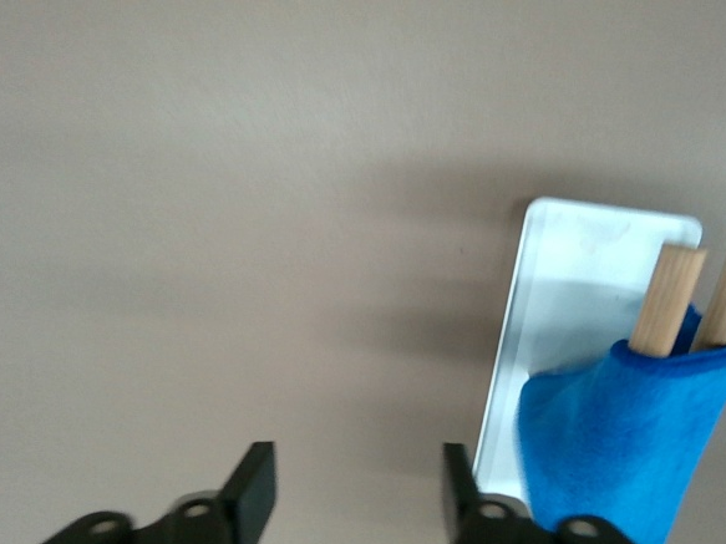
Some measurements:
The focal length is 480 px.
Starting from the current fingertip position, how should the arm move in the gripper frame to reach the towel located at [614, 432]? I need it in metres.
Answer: 0.112 right / 0.000 up / 0.051 forward
